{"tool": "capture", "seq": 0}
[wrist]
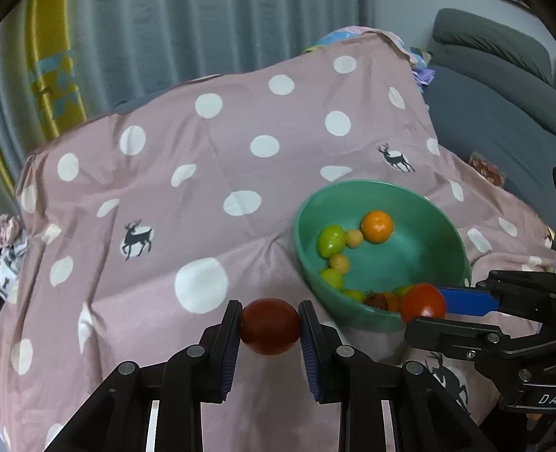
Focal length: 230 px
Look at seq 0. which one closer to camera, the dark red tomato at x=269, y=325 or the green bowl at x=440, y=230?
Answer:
I'd say the dark red tomato.
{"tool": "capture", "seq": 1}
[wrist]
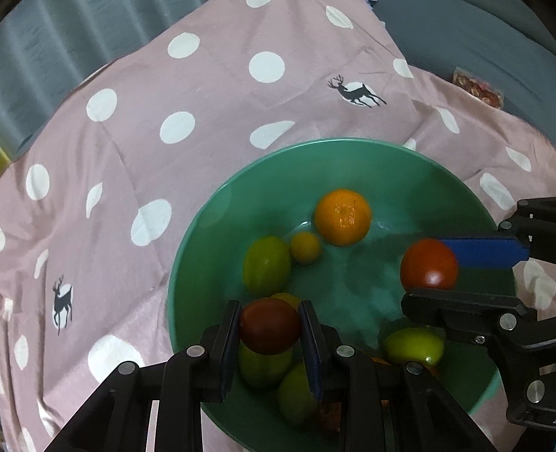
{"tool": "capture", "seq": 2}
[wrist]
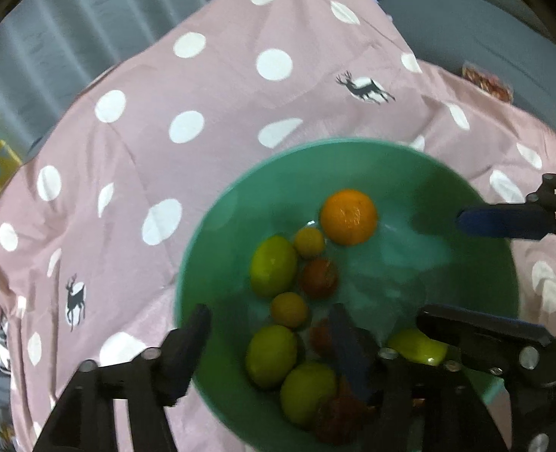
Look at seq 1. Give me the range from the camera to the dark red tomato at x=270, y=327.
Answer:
Roughly 9.6 cm from the viewpoint.
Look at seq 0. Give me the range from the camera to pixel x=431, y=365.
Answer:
Its depth is about 17.9 cm.
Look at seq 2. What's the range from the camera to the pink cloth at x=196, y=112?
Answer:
The pink cloth at x=196, y=112 sits about 37.2 cm away.
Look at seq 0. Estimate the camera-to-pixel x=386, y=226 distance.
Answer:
Its depth is about 29.8 cm.
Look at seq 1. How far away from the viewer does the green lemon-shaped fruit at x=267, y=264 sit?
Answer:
The depth is 16.7 cm.
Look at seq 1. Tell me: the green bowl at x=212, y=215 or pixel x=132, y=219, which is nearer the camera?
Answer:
The green bowl at x=212, y=215, it seems.
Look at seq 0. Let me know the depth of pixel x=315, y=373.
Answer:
It's roughly 6.9 cm from the lens.
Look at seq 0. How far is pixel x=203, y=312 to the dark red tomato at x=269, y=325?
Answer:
I get 19.1 cm.
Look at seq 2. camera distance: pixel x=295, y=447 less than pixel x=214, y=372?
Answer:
Yes.
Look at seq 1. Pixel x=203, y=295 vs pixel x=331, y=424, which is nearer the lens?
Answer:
Pixel x=331, y=424 is in front.
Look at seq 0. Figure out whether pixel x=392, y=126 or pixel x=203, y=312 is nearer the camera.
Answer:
It's pixel x=203, y=312.
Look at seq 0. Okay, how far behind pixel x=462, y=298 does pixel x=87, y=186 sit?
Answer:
32.0 cm farther.
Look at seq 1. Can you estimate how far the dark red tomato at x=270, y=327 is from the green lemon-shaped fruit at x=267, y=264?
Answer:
Just about 7.3 cm.
